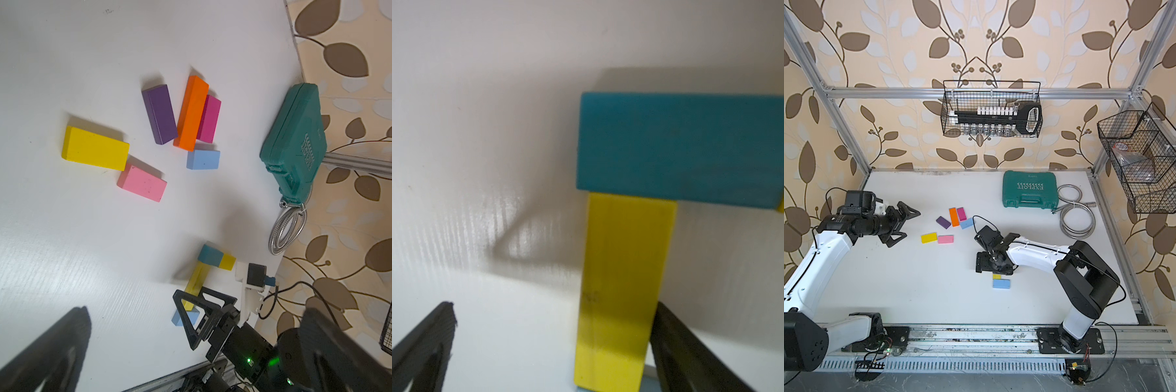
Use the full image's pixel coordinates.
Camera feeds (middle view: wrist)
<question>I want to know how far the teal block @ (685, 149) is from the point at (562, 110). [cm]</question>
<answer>4.3 cm</answer>
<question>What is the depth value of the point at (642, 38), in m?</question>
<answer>0.077 m</answer>
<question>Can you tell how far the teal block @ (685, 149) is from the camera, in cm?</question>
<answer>7.5 cm</answer>
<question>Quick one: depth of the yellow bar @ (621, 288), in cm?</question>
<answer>9.1 cm</answer>
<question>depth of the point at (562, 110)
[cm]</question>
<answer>8.2 cm</answer>
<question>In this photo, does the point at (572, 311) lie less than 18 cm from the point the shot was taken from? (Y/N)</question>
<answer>Y</answer>
